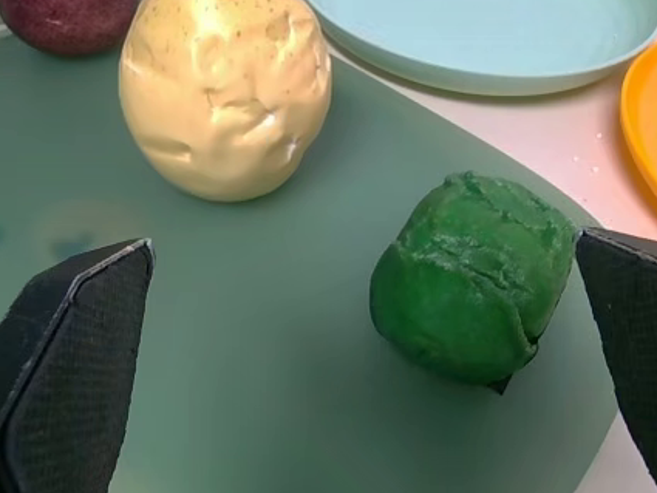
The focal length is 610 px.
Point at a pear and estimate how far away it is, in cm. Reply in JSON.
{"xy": [224, 64], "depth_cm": 17.8}
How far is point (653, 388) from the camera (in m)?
0.079
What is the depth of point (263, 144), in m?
0.195
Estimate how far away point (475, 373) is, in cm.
17.0
